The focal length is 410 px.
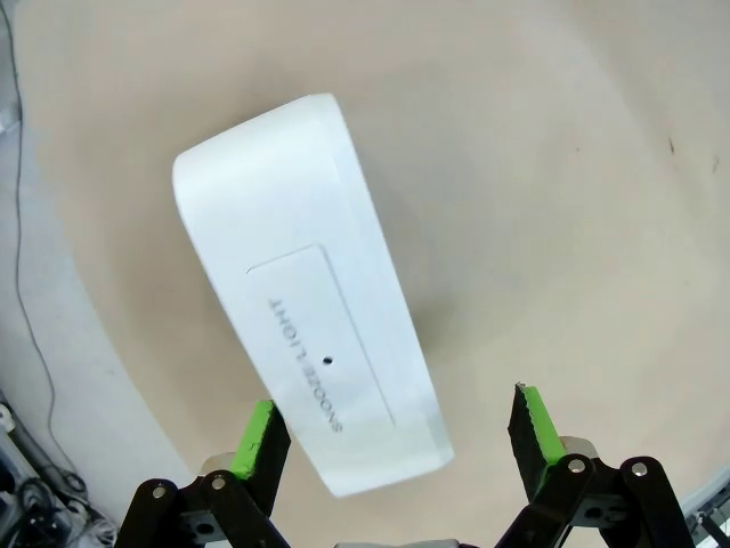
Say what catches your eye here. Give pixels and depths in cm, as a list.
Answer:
- box (291, 252): 10.4 cm

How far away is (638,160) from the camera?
0.620 feet

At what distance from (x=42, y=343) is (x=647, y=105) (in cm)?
150.0

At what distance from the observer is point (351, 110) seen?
161 millimetres

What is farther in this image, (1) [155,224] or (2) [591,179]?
(2) [591,179]

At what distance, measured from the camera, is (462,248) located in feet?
0.62

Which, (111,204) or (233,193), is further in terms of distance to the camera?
(111,204)

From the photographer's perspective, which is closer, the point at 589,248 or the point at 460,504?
the point at 589,248

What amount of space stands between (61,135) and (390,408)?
0.18 m

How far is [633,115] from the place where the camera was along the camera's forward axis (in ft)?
0.59

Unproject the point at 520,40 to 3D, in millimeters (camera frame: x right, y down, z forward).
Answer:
(72, -111, 160)

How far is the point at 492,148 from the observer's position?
0.576 ft

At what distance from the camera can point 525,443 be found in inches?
4.59

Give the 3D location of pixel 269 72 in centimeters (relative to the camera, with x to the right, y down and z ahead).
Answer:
(-3.9, -8.4, 15.1)

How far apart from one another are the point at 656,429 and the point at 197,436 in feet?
1.15

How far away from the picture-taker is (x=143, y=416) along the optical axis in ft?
3.84

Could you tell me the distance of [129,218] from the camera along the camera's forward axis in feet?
0.52

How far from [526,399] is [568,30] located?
0.17m
